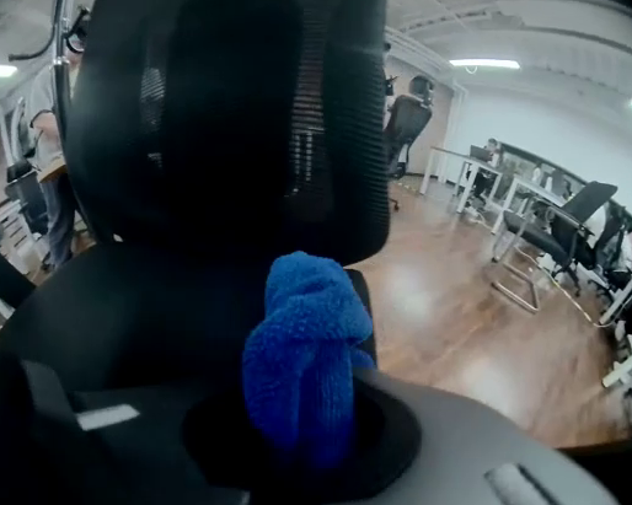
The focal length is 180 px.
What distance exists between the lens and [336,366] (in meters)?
0.066

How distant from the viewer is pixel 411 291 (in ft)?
3.386

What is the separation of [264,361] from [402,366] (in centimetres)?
83.4

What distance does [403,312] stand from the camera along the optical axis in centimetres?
90.6

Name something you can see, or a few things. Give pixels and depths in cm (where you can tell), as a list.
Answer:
- bunched blue cloth (301,344): 6.4 cm
- tall black mesh backrest (230,105)

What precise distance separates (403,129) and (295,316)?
1824 millimetres

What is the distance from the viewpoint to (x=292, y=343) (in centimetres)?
6.4

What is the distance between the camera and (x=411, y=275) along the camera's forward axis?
1.151m

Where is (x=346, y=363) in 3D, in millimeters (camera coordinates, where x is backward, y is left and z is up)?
(-68, -13, -45)

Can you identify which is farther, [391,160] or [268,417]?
[391,160]

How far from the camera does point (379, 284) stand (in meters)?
1.070

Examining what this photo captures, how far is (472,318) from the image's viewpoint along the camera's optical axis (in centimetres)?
86.3

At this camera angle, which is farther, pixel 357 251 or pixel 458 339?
pixel 458 339

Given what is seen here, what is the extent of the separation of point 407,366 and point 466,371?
30.2 cm

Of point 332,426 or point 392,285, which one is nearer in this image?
point 332,426

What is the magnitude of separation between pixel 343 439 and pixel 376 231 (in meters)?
0.173

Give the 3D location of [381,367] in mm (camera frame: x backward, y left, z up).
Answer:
(-661, -275, -467)

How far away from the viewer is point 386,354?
71.2 centimetres
